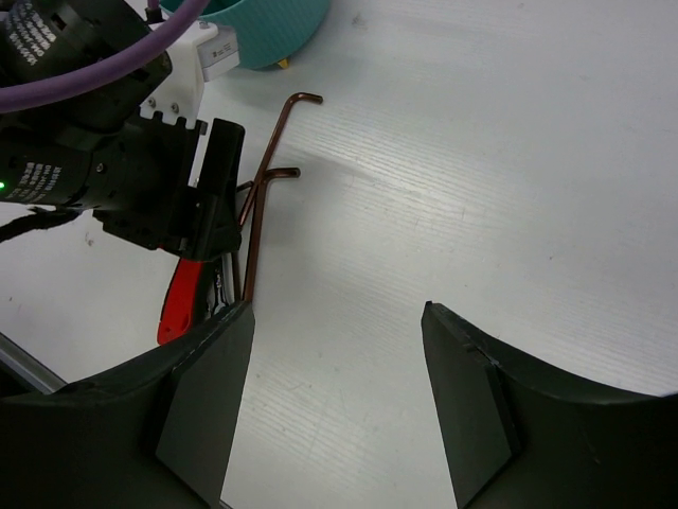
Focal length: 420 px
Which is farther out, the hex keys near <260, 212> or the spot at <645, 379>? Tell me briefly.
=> The hex keys near <260, 212> sits farther back.
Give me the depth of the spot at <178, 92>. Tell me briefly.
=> I'd say 10.0 inches.
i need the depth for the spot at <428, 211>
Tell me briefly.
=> The depth is 13.2 inches.
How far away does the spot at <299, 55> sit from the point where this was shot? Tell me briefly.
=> I'd estimate 15.9 inches.
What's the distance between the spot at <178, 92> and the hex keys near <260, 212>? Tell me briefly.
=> Looks like 5.7 inches.
